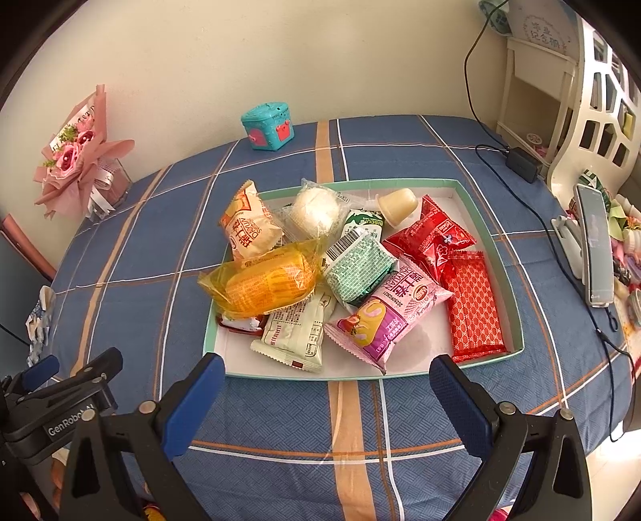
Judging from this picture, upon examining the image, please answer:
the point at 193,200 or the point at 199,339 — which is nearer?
the point at 199,339

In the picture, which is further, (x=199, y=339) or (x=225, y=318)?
(x=199, y=339)

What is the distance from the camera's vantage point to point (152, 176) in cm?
51.3

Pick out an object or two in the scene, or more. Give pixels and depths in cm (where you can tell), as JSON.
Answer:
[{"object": "cream pack", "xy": [299, 330], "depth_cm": 21.0}, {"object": "orange-and-white bag", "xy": [248, 231], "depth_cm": 21.7}, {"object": "green pack", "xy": [356, 268], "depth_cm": 21.3}, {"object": "pink pack", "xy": [390, 310], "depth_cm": 18.7}, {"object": "stand", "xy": [566, 242]}, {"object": "yellow pack", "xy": [265, 281], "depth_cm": 18.7}]

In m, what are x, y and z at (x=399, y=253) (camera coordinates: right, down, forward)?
(0.073, -0.029, 0.231)

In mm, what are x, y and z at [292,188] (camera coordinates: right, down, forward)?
(-42, -122, 302)

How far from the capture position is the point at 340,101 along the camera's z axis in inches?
18.18

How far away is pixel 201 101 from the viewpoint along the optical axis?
16.70 inches

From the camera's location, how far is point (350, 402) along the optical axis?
190 mm

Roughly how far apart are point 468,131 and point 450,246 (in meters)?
0.411

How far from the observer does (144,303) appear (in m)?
0.281

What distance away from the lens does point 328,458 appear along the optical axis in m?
0.164

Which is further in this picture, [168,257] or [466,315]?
[168,257]

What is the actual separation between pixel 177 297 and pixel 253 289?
0.162 meters

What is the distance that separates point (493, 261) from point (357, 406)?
0.198 m

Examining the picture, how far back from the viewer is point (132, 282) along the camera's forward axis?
308 millimetres

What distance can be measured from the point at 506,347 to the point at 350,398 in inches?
5.97

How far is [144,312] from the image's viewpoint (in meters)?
0.273
